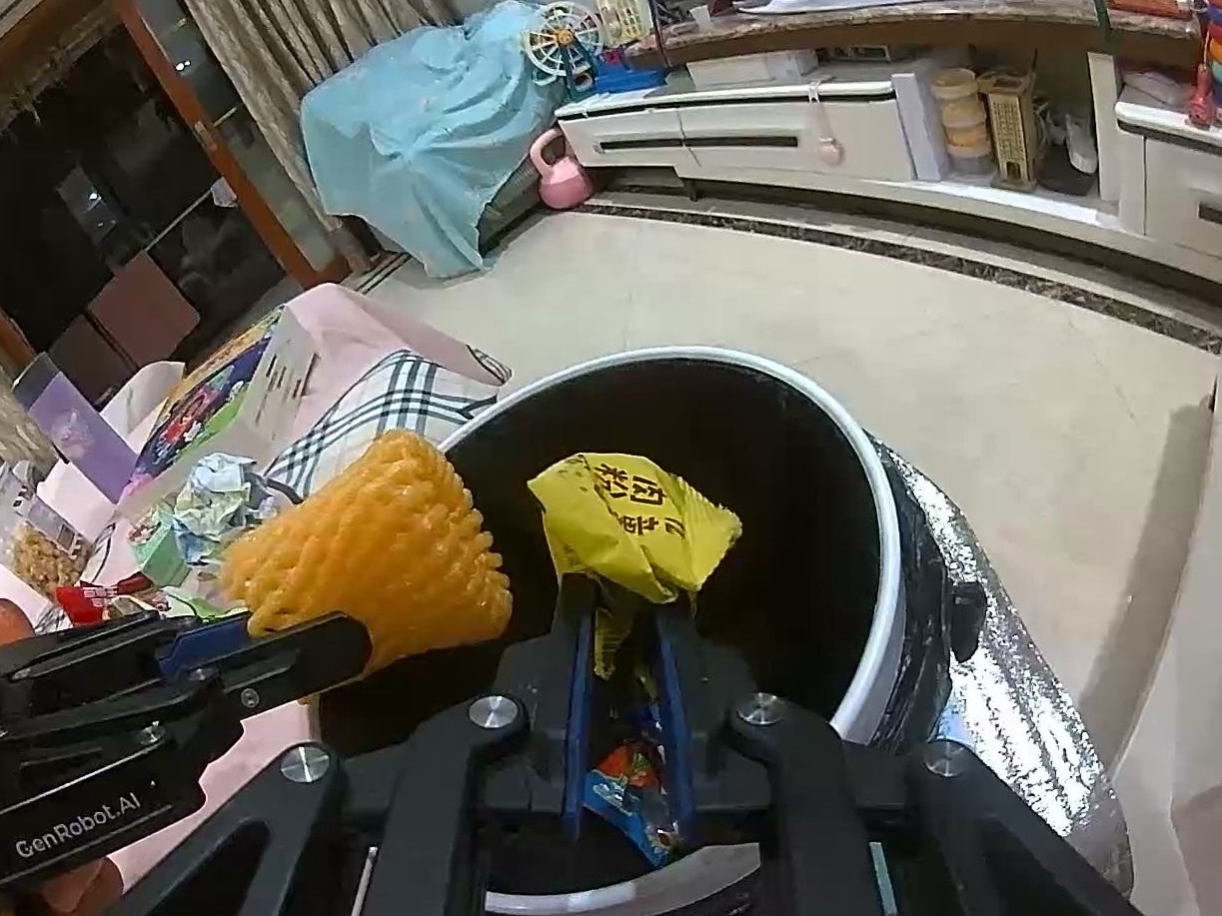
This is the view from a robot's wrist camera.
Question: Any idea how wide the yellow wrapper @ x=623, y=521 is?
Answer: The yellow wrapper @ x=623, y=521 measures 3.8 cm across.

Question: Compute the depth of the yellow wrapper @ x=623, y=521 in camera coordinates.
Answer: From the look of it, the yellow wrapper @ x=623, y=521 is 11.4 cm from the camera.

